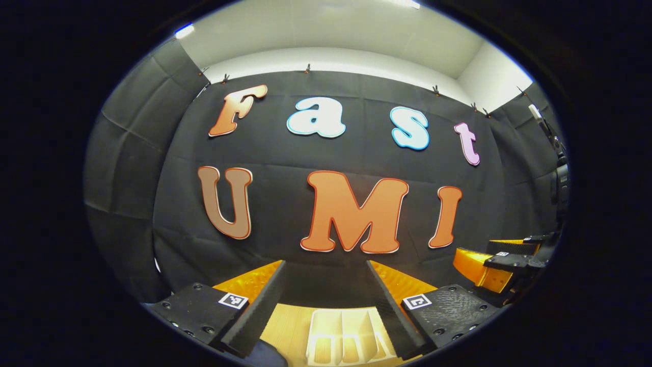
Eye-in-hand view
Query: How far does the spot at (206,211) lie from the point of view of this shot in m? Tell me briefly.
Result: The spot at (206,211) is at a depth of 0.536 m.
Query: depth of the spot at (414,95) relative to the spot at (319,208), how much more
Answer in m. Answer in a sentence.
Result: The range offset of the spot at (414,95) beyond the spot at (319,208) is 0.124 m.
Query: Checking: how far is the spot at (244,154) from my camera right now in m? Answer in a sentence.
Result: Looking through the camera, the spot at (244,154) is about 0.591 m away.
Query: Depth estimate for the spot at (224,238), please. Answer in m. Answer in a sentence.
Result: From the viewpoint of this photo, the spot at (224,238) is 0.547 m away.
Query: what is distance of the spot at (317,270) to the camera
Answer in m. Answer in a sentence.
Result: Measured from the camera, the spot at (317,270) is 0.541 m away.
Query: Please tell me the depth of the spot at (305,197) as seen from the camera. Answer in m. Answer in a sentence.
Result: Relative to the camera, the spot at (305,197) sits at a depth of 0.571 m.
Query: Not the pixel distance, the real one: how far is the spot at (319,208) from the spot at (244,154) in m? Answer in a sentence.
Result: The distance of the spot at (319,208) from the spot at (244,154) is about 0.385 m.
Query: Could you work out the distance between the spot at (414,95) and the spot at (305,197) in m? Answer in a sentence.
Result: The vector from the spot at (414,95) to the spot at (305,197) has a length of 0.859 m.
